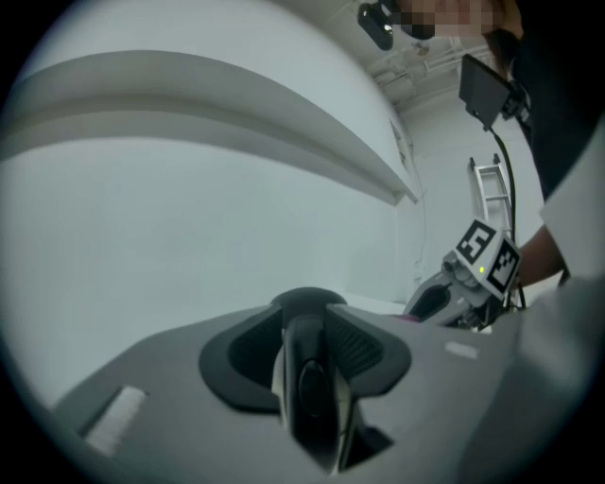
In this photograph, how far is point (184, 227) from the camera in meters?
0.266

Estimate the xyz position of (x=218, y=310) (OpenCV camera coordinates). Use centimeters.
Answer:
(-21.5, 18.9, 30.7)

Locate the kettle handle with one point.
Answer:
[310,388]

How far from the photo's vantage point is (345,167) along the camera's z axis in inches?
25.57

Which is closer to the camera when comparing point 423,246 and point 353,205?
point 353,205

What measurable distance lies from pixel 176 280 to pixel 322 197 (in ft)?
1.744

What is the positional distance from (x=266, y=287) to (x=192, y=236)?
23.8 centimetres

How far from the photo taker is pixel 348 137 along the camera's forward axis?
1.527 feet

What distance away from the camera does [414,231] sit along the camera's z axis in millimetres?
1359

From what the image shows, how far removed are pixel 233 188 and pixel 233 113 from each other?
0.787 feet

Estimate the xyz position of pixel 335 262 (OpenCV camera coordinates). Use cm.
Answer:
(13.4, 10.7, 58.0)

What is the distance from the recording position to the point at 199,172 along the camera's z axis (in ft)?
0.926

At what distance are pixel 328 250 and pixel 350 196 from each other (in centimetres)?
30.7

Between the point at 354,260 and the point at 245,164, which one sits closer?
the point at 245,164

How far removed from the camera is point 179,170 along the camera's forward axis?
0.823 feet

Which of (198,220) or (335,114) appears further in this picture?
(335,114)

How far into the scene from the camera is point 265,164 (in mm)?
392

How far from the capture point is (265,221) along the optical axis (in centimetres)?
39.3
